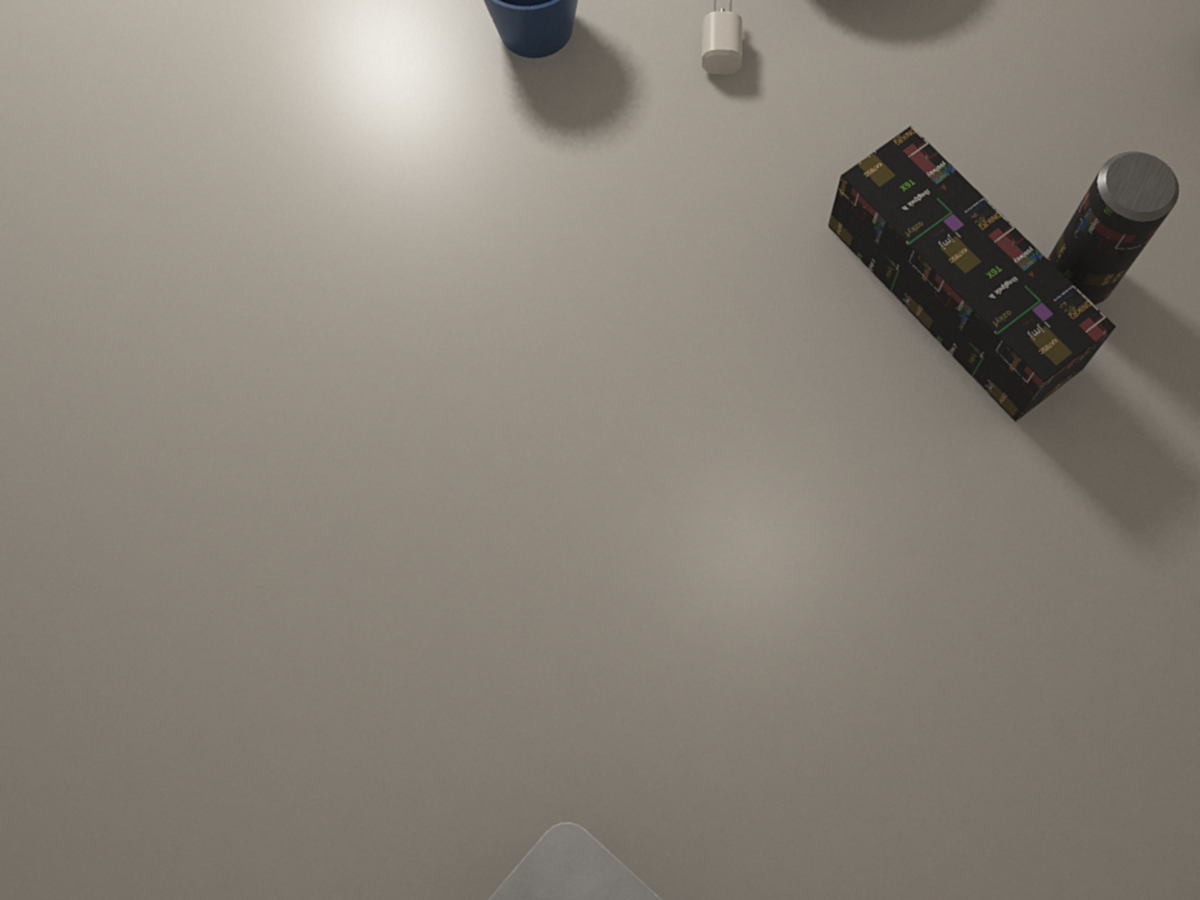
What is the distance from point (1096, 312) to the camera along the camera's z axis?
894mm

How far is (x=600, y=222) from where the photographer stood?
1016 millimetres

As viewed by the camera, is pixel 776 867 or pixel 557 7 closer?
pixel 776 867

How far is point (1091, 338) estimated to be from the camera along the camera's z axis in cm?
88.7

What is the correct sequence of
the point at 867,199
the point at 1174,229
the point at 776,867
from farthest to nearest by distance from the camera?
the point at 1174,229 → the point at 867,199 → the point at 776,867

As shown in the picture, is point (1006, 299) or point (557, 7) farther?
point (557, 7)

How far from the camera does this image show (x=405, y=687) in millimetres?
895

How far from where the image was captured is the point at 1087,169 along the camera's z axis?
1.017 m

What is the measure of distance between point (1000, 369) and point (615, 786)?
39.4 cm

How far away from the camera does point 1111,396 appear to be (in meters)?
0.951

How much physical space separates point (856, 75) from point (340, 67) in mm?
423

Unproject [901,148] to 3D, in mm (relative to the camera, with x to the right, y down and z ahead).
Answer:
(219, -219, 944)

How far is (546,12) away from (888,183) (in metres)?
0.297

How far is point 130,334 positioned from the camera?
0.997m

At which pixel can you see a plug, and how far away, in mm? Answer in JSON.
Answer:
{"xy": [722, 41], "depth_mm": 1034}

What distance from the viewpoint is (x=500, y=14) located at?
3.329ft

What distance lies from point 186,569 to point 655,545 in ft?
1.100

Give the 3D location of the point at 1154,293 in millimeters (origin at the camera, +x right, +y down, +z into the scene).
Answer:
(417, -118, 978)
